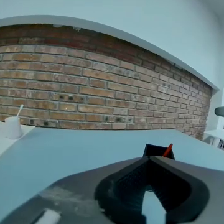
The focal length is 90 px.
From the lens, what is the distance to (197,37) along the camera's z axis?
0.53 metres

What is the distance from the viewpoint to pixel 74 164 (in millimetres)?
329

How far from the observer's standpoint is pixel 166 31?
0.48m

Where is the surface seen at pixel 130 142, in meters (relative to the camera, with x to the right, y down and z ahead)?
(0.098, 0.177, 0.518)

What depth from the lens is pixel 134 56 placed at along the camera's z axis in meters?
0.61

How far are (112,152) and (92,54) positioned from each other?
1.918 feet

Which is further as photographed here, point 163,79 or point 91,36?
point 163,79

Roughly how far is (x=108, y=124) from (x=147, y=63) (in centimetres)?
55.3

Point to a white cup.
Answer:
(12, 127)

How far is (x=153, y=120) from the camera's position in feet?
2.45

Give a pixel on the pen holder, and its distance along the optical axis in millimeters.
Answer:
(157,150), 257 millimeters

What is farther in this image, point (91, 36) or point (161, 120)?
point (161, 120)

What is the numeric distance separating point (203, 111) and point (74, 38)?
1649 mm

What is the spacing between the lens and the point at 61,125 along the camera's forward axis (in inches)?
24.44

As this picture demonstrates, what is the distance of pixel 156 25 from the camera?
0.46 metres

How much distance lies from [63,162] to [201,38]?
1.49 m

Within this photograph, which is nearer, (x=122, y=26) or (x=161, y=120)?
(x=122, y=26)

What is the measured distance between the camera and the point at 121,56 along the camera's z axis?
0.60 metres

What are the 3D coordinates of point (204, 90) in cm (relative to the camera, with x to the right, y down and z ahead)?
(120.5, -29.3, 83.5)
